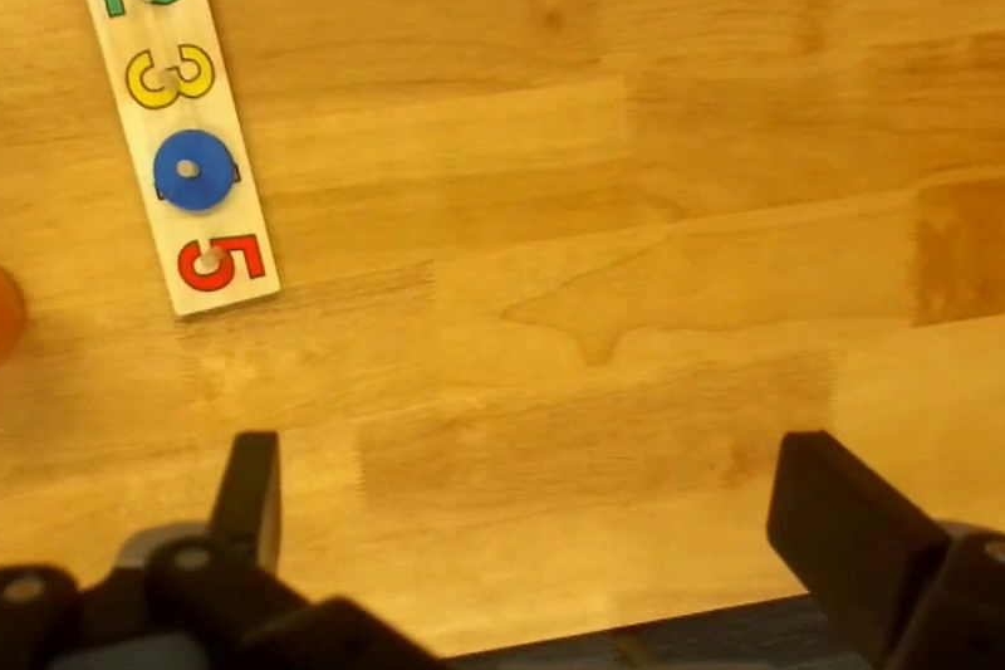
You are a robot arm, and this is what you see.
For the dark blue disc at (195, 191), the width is 0.04 m.
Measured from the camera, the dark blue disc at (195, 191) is 0.45 m away.
